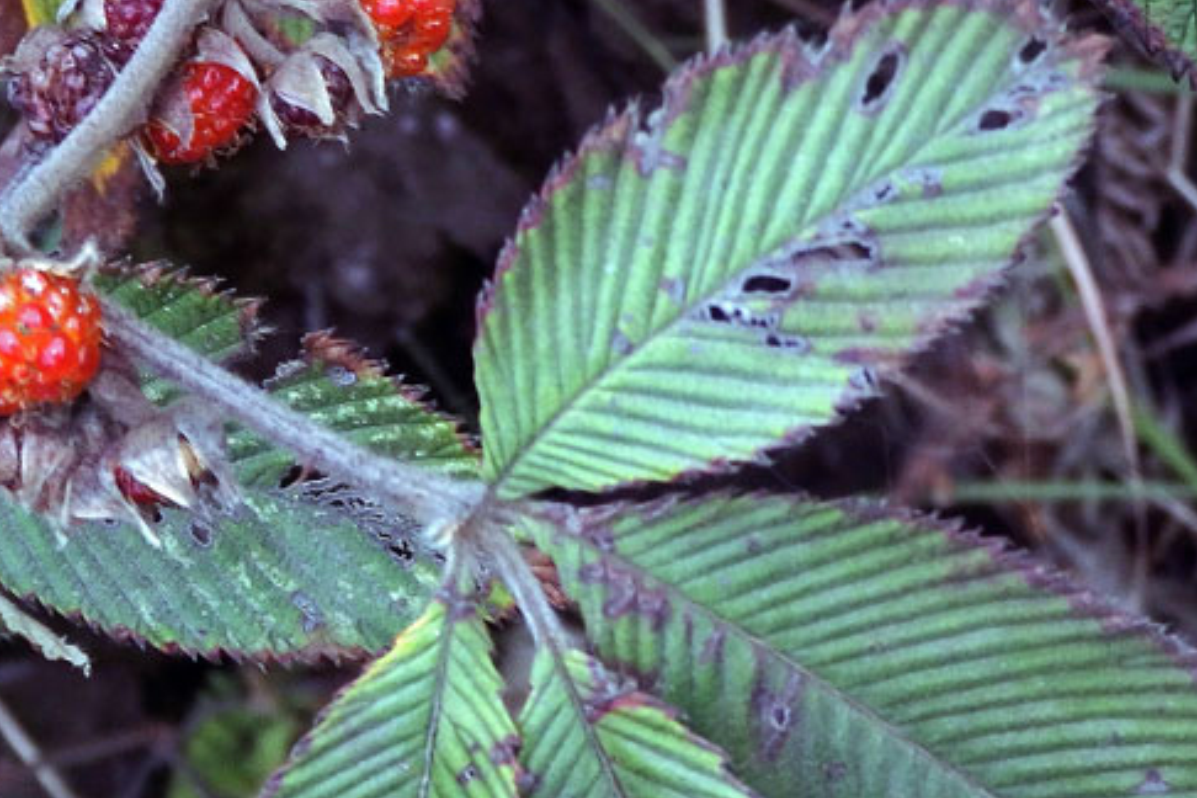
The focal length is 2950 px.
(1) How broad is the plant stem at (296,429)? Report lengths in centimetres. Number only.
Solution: 0.3
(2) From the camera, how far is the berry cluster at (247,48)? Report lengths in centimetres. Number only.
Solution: 26.2
